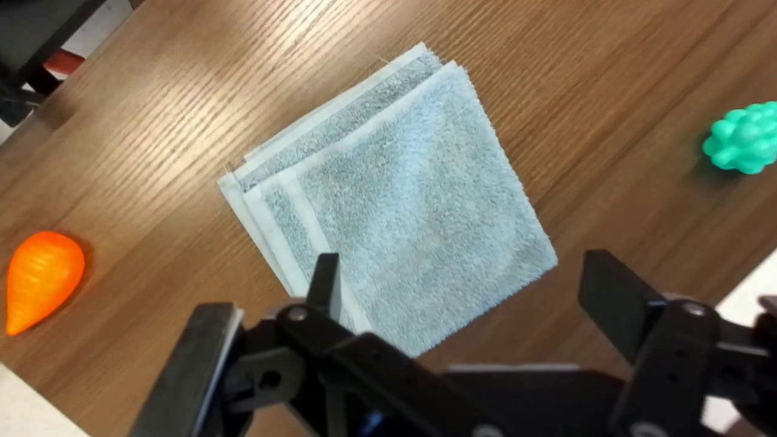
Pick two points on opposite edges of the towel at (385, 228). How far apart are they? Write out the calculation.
True size ~ 18.5 cm
Edges: (284, 279), (510, 167)
Apparent size = sqrt((510 - 284)**2 + (279 - 167)**2) = 252 px
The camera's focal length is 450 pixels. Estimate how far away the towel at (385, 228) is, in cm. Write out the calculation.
Depth = focal length * true size / apparent size = 450 * 18.5 / 252 = 33.0 cm
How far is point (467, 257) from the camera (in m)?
0.333
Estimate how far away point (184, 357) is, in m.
0.095
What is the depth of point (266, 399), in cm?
10.4
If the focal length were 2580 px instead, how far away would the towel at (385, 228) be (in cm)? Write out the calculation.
Depth = focal length * true size / apparent size = 2580 * 18.5 / 252 = 189.4 cm
